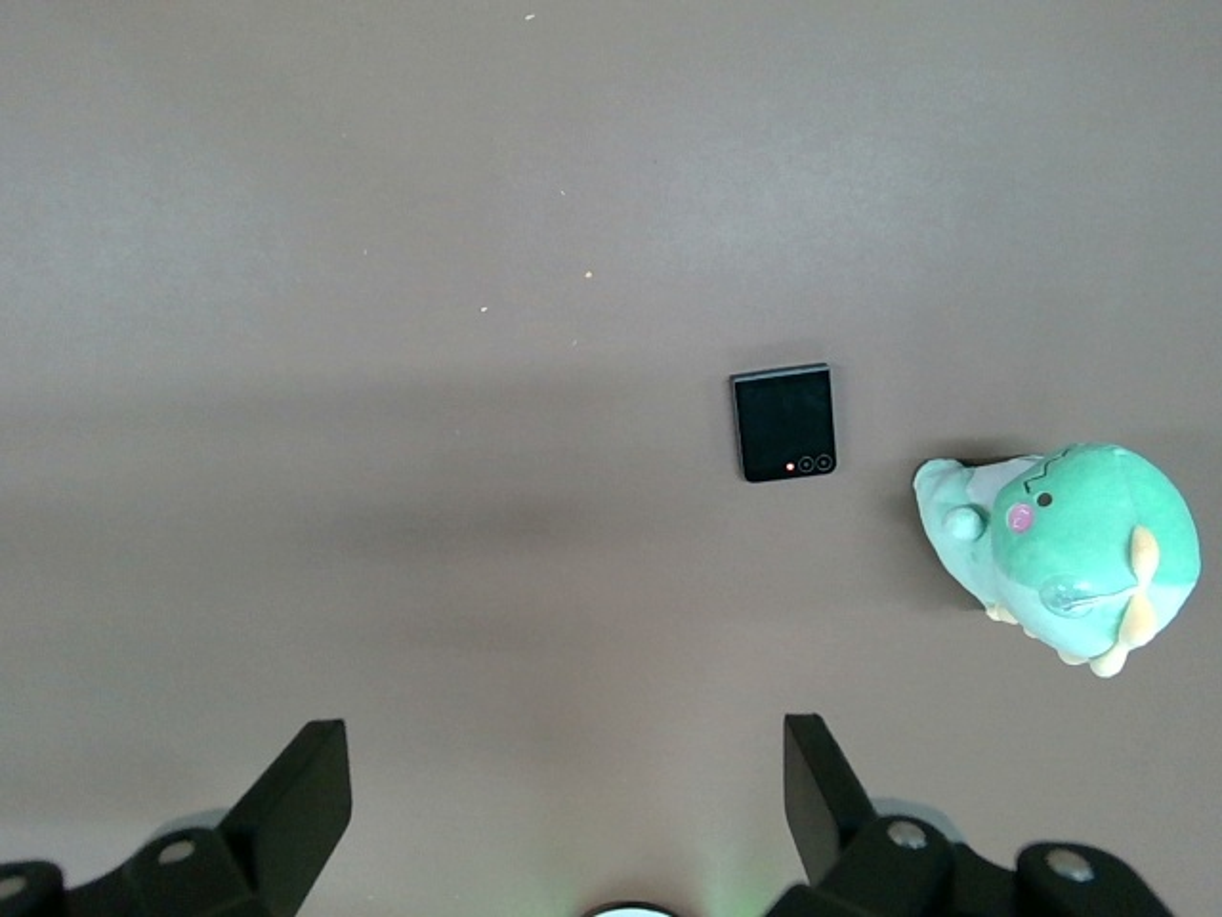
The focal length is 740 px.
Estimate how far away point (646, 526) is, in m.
0.589
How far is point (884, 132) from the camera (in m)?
0.511
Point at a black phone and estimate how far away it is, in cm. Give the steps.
Location: (783, 405)
Edge pixels: (779, 369), (791, 476)
Size in the image = sqrt((791 - 779)^2 + (476 - 369)^2) = 108 px
Real size ≈ 8.2 cm
Depth = focal length * real size / size in the image = 740 * 8.2 / 108 = 56.2 cm
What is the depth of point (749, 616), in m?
0.601
